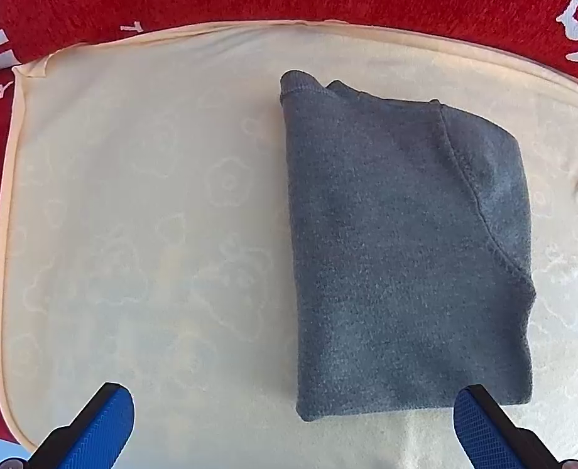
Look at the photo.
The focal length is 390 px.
Operator: Estimate the camera's range to pixel (141,115).
Robot: Approximately 0.407 m
Operator: Do you think pixel (348,233) or pixel (29,98) is closer to the camera?
Robot: Pixel (348,233)
Operator: Pixel (402,230) — depth?
Robot: Approximately 0.303 m
Operator: Estimate how far from the lens pixel (411,187) is.
Robot: Approximately 0.311 m
Operator: depth of pixel (42,72)
Robot: Approximately 0.430 m
Operator: Let me know the depth of pixel (425,91).
Robot: Approximately 0.399 m
Operator: Work out how far pixel (425,91) is from pixel (141,115).
Robot: Approximately 0.317 m
